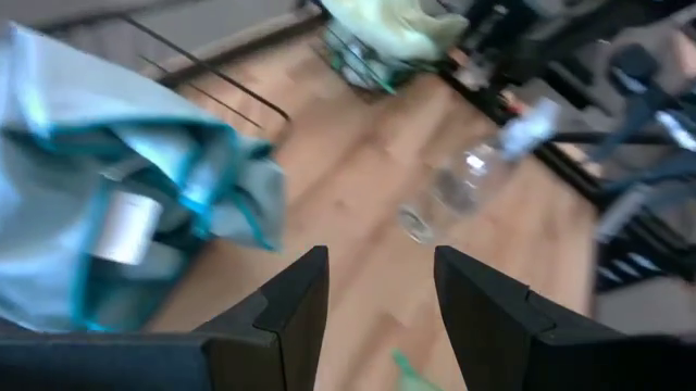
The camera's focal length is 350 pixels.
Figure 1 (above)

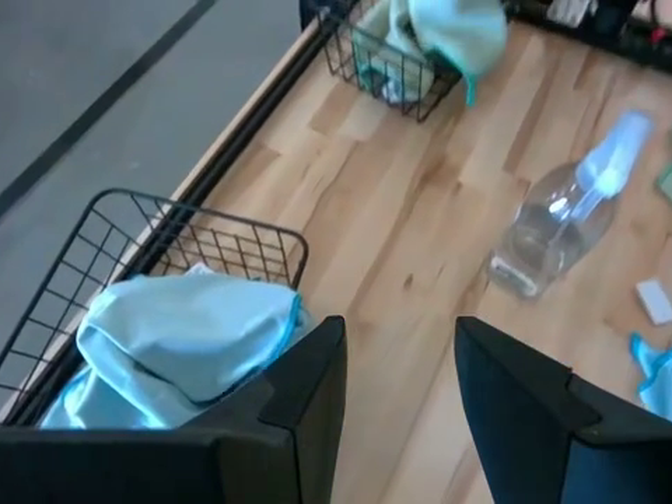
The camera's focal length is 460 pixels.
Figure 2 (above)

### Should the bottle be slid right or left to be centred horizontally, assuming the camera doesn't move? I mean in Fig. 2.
Left.

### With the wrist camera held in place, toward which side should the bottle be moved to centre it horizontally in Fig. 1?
Left.

